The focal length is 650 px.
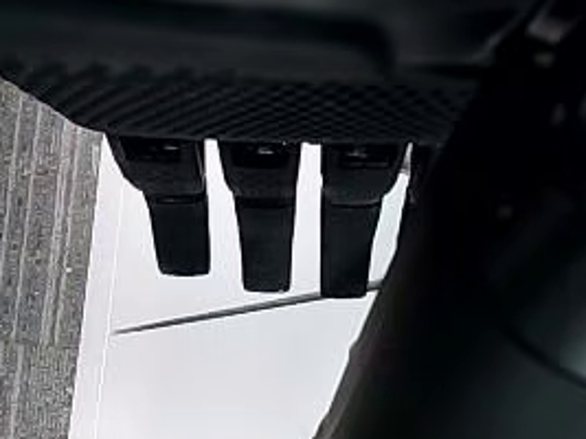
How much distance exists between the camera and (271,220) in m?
0.149

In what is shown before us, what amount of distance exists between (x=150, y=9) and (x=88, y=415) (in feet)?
1.797

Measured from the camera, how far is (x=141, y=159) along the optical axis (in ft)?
0.393

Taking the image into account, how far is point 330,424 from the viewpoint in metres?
0.069

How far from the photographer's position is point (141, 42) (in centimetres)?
6.2

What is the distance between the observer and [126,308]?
504 mm

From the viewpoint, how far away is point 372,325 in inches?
2.46

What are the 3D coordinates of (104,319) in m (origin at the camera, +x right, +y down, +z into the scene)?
(-0.163, 0.086, 0.562)

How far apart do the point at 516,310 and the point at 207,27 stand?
3.5 cm

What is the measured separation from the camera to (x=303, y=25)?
0.058 m

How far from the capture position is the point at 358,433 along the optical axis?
61 millimetres

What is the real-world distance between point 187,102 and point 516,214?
4.5 centimetres

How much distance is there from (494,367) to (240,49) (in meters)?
0.036

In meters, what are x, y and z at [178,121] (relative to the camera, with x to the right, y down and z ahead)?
(-0.015, -0.012, 0.087)

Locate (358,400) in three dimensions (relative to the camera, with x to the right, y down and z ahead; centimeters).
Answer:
(0.7, 1.8, 6.2)

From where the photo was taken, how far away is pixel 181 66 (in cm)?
7.0
